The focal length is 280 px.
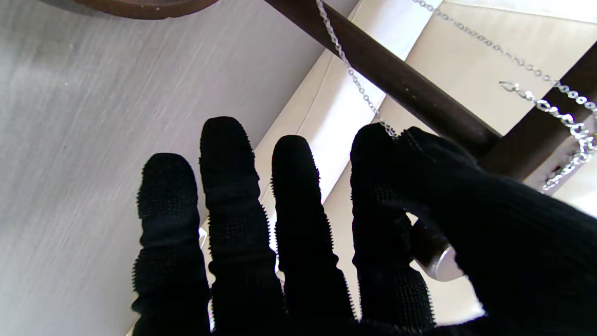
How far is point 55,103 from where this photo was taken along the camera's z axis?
13.2 cm

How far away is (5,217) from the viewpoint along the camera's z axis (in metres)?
0.151

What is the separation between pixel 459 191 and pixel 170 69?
17.3cm

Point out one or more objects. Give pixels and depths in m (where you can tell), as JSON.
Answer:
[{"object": "necklace", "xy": [349, 71]}, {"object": "post", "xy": [403, 87], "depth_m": 0.128}]

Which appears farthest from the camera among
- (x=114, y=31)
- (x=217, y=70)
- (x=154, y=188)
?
(x=217, y=70)

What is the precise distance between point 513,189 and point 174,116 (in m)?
0.207

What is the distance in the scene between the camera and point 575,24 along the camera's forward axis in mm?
245

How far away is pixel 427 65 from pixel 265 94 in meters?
0.179

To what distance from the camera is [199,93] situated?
0.214m

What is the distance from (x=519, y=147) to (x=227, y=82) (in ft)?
0.659

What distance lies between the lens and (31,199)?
0.516 ft

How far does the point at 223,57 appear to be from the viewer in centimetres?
20.8

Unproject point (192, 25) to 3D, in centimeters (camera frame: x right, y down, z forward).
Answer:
(-6.2, -8.3, 16.5)

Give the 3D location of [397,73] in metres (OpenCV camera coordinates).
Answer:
(0.045, -0.043, 0.128)

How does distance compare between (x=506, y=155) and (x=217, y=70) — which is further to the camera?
(x=217, y=70)

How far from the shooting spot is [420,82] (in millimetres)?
126

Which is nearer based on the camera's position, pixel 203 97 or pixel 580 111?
pixel 580 111

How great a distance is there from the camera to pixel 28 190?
0.499 feet
